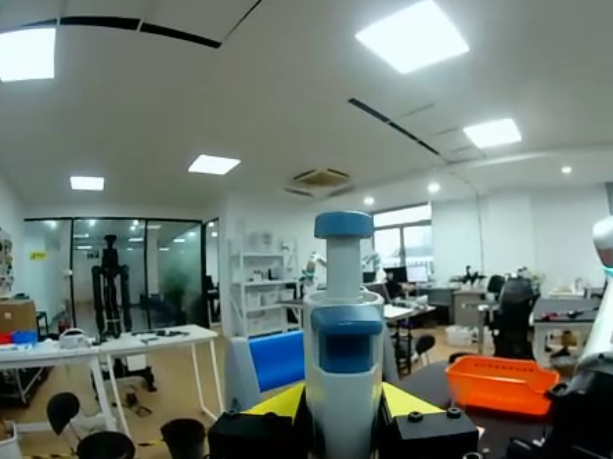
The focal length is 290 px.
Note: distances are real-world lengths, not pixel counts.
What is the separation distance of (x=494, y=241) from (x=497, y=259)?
0.335 meters

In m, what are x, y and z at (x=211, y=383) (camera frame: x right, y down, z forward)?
(-1.035, 1.539, 2.626)

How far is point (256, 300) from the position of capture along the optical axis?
4.727 metres

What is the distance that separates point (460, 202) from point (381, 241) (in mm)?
1880

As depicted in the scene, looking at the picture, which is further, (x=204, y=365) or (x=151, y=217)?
(x=151, y=217)

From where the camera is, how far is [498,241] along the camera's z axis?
444.8cm

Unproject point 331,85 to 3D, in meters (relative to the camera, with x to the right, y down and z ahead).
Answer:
(0.176, -1.245, 2.293)

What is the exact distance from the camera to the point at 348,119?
2.863 meters

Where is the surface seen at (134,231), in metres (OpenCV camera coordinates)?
(-3.427, -0.091, 5.164)

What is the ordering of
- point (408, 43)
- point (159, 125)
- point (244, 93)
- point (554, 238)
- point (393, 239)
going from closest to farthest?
point (408, 43), point (244, 93), point (159, 125), point (554, 238), point (393, 239)

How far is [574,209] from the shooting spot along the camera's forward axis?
136.02 inches

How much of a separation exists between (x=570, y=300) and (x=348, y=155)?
311.4cm

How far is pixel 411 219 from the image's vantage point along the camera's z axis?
5738 millimetres

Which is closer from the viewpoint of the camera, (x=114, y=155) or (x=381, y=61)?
(x=381, y=61)

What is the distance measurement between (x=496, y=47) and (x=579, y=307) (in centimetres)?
207.4

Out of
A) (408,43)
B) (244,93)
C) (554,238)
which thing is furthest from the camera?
(554,238)

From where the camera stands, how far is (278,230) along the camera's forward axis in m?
5.557

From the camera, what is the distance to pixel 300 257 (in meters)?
5.738

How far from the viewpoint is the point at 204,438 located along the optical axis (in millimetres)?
1254

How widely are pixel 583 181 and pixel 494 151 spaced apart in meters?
2.173

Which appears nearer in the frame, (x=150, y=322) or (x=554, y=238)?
(x=554, y=238)

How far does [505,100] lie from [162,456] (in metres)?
3.930

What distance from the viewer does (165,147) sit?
3.180m
